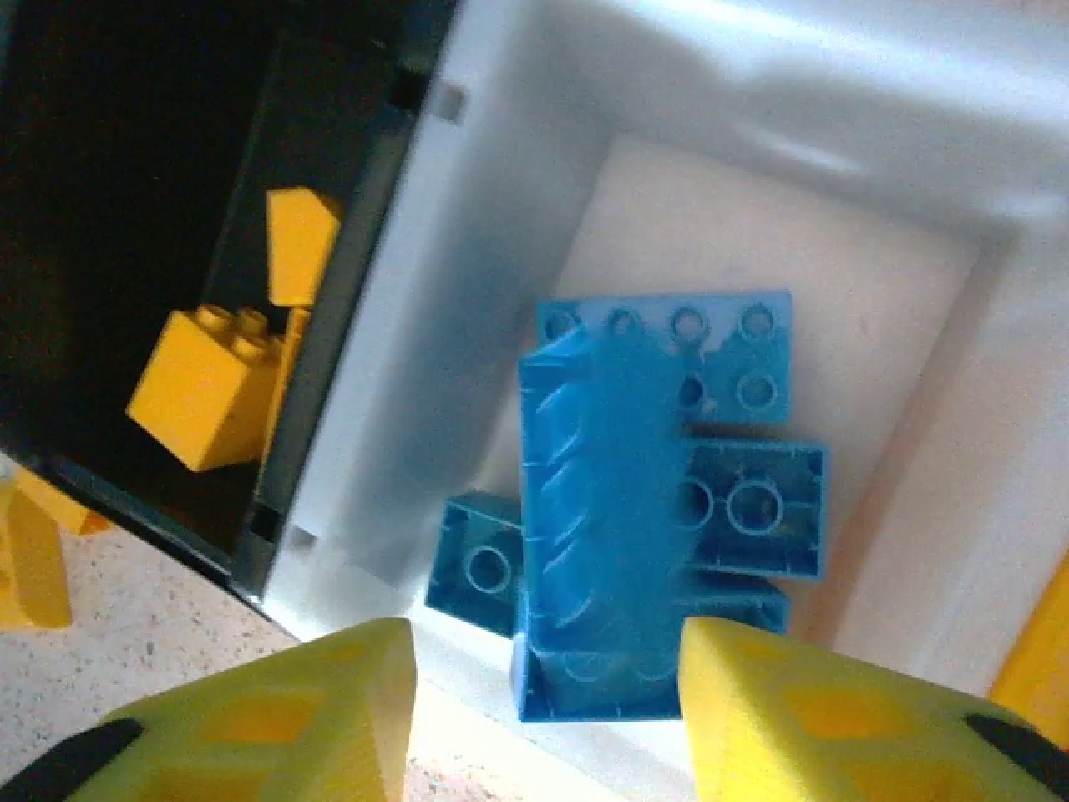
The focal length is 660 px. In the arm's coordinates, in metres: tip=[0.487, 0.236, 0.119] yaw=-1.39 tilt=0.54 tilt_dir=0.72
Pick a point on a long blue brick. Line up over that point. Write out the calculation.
Long blue brick: at (602, 502)
Spot straight below the gripper: (614, 568)
Gap right in the image ~ -0.001 m
Gap up in the image ~ 0.014 m
Image right, in the arm's axes = (cos(yaw), sin(yaw)) = (cos(-1.39), sin(-1.39)) = (0.180, -0.984)
Image up, in the arm's axes = (-sin(yaw), cos(yaw)) = (0.984, 0.180)
Move = gap right * image right + gap up * image up = -0.001 * (0.180, -0.984) + 0.014 * (0.984, 0.180) = (0.014, 0.004) m
Target = tip + move = (0.487, 0.236) + (0.014, 0.004) = (0.501, 0.240) m
Length of the move = sqrt(0.014**2 + 0.004**2) = 0.015 m
Lined up before moving (within 0.02 m)? 0.015 < 0.02, so yes
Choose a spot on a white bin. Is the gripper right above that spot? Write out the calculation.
White bin: at (501, 218)
Spot straight below the gripper: (614, 568)
Gap right in the image ~ -0.023 m
Gap up in the image ~ 0.075 m
Image right, in the arm's axes = (cos(yaw), sin(yaw)) = (cos(-1.39), sin(-1.39)) = (0.180, -0.984)
Image up, in the arm's axes = (-sin(yaw), cos(yaw)) = (0.984, 0.180)
Move = gap right * image right + gap up * image up = -0.023 * (0.180, -0.984) + 0.075 * (0.984, 0.180) = (0.070, 0.036) m
Target = tip + move = (0.487, 0.236) + (0.070, 0.036) = (0.557, 0.272) m
Length of the move = sqrt(0.070**2 + 0.036**2) = 0.079 m
Lined up (within 0.02 m)? 0.079 >= 0.02, so no
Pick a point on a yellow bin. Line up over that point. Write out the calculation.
Yellow bin: at (1038, 660)
Spot straight below the gripper: (614, 568)
Gap right in the image ~ 0.067 m
Gap up in the image ~ -0.002 m
Image right, in the arm's axes = (cos(yaw), sin(yaw)) = (cos(-1.39), sin(-1.39)) = (0.180, -0.984)
Image up, in the arm's axes = (-sin(yaw), cos(yaw)) = (0.984, 0.180)
Move = gap right * image right + gap up * image up = 0.067 * (0.180, -0.984) + (-0.002) * (0.984, 0.180) = (0.010, -0.066) m
Target = tip + move = (0.487, 0.236) + (0.010, -0.066) = (0.497, 0.170) m
Length of the move = sqrt(0.010**2 + (-0.066)**2) = 0.067 m
Lined up before moving (within 0.02 m)? 0.067 >= 0.02, so no
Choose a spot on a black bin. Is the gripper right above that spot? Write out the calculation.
Black bin: at (117, 152)
Spot straight below the gripper: (614, 568)
Gap right in the image ~ -0.147 m
Gap up in the image ~ 0.110 m
Image right, in the arm's axes = (cos(yaw), sin(yaw)) = (cos(-1.39), sin(-1.39)) = (0.180, -0.984)
Image up, in the arm's axes = (-sin(yaw), cos(yaw)) = (0.984, 0.180)
Move = gap right * image right + gap up * image up = -0.147 * (0.180, -0.984) + 0.110 * (0.984, 0.180) = (0.082, 0.164) m
Target = tip + move = (0.487, 0.236) + (0.082, 0.164) = (0.569, 0.400) m
Length of the move = sqrt(0.082**2 + 0.164**2) = 0.183 m
Lined up (within 0.02 m)? 0.183 >= 0.02, so no
